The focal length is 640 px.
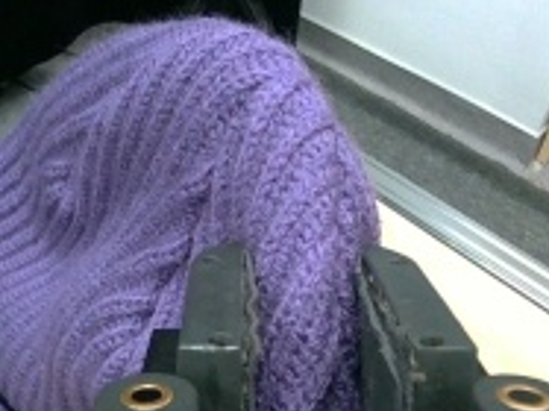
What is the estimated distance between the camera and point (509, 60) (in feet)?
4.65

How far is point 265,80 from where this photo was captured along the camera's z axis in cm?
12.7

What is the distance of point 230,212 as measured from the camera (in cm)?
11.7

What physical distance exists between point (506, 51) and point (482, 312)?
109.5 cm

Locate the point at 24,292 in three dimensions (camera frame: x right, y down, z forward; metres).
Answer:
(-0.067, 0.023, 0.166)

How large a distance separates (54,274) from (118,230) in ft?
0.09

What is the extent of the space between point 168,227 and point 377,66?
1609mm

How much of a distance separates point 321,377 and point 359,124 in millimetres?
1520

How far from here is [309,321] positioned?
95 mm

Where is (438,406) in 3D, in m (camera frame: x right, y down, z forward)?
(0.020, 0.024, 0.076)

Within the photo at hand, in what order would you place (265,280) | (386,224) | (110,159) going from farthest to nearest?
1. (386,224)
2. (110,159)
3. (265,280)

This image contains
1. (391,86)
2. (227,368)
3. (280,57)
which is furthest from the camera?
(391,86)

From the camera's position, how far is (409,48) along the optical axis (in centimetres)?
159.1

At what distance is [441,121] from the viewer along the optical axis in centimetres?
159.3

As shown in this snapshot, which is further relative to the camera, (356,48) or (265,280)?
(356,48)

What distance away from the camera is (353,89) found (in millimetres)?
1688

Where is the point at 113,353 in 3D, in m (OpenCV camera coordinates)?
(-0.033, 0.030, 0.126)

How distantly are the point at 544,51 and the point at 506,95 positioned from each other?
0.448ft

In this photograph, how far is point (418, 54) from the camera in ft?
5.19

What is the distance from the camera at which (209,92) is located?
130mm

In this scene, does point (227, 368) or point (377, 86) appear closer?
point (227, 368)

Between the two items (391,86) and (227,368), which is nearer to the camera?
(227,368)
